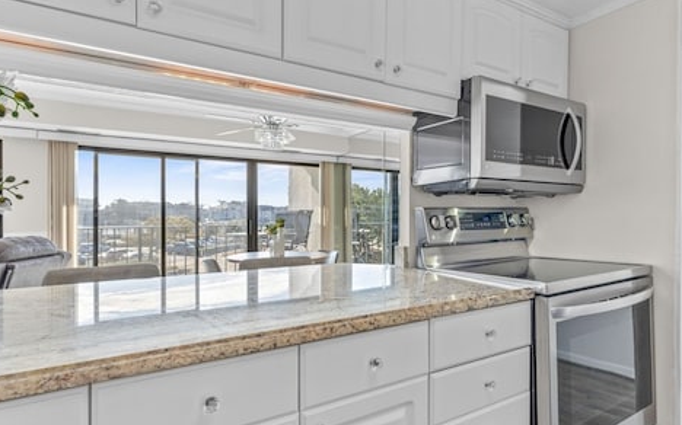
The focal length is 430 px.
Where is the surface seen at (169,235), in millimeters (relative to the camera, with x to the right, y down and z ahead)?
(-2295, 307, 5964)

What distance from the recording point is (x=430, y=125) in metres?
1.95

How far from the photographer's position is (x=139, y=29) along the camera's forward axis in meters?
1.20

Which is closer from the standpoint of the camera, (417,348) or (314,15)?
(417,348)

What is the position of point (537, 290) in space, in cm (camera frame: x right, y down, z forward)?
(69, 27, 147)

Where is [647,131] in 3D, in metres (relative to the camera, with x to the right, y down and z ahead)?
(1.42, -0.37, 1.91)

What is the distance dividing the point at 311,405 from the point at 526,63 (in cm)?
181

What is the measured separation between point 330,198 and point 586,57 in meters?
5.02

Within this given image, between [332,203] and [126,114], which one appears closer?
[126,114]

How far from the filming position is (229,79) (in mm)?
1457

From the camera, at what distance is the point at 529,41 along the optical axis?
2.04m

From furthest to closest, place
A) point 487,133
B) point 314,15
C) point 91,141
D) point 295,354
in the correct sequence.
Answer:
point 91,141, point 487,133, point 314,15, point 295,354

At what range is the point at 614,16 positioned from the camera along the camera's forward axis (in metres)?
2.03

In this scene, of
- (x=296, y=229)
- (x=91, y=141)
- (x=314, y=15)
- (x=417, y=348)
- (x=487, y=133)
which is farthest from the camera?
(x=296, y=229)

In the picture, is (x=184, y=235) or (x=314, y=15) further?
(x=184, y=235)

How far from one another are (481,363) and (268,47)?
1.20m

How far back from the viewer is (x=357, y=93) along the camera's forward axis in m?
1.55

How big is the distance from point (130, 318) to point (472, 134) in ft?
4.56

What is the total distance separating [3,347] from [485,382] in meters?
1.25

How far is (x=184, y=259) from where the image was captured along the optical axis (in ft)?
19.9

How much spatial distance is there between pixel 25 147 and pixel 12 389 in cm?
563

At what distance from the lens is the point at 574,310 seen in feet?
4.88

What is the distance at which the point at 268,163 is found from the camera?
666 centimetres
